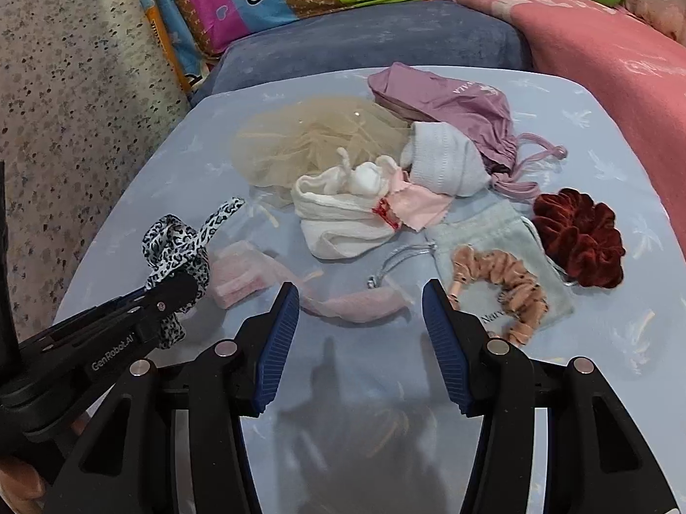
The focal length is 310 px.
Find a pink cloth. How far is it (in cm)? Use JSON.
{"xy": [417, 207], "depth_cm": 21.2}
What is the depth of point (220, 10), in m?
0.63
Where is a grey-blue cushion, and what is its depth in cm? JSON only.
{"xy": [430, 32], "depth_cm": 55.1}
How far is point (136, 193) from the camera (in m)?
0.34
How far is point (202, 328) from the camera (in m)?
0.20
